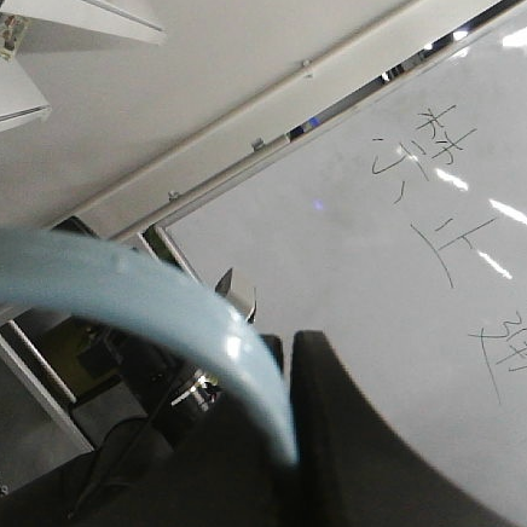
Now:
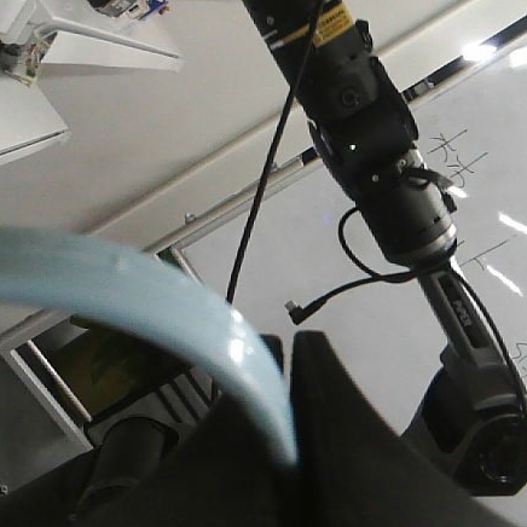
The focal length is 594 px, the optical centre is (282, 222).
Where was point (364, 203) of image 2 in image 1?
moved
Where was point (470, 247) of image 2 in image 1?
[458, 225]
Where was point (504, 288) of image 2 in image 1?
[491, 268]
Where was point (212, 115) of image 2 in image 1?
[197, 92]
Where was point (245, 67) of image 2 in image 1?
[232, 42]
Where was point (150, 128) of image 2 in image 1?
[134, 105]
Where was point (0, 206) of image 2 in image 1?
out of view
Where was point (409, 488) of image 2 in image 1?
on the gripper
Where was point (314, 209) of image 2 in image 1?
[301, 187]
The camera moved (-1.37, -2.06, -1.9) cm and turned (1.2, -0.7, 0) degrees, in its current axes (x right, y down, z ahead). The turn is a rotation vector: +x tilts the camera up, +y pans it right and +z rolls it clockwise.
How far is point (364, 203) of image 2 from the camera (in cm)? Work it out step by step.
Match in image 1: it moved, so can't triangulate
Depth ≈ 43.4 cm
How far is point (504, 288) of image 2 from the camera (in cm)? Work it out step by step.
Match in image 1: (491, 268)
Lens distortion: small
With the camera's turn undone = (491, 268) rotated by (-1.2, 0.7, 0) degrees = (500, 281)
Shift in y = 281 − 288 = -7 px, too small to triangulate
Depth ≈ 125.8 cm
